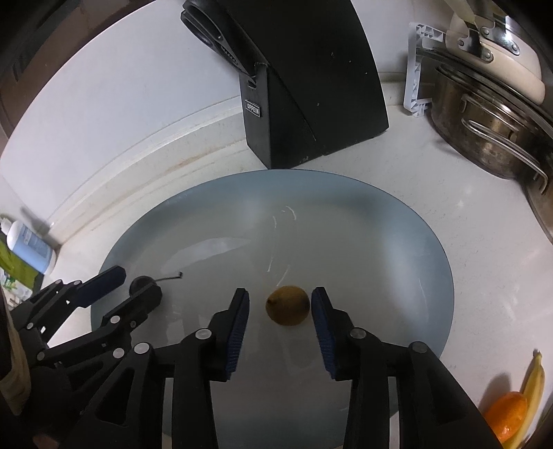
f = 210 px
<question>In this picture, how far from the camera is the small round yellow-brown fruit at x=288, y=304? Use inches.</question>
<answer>Its depth is about 4.8 inches.</answer>
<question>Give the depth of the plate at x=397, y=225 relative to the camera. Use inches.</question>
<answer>It's 5.6 inches away.</answer>
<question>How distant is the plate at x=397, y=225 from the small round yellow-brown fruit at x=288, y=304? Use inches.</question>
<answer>Roughly 3.9 inches in a straight line.</answer>
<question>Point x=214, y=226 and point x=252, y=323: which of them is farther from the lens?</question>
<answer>Point x=214, y=226 is the more distant one.</answer>
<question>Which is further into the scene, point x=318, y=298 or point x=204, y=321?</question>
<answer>My answer is point x=204, y=321.</answer>
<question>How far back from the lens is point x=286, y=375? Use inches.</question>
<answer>I'd say 4.5 inches.</answer>
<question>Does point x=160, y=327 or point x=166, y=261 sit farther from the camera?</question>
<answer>I think point x=166, y=261.</answer>
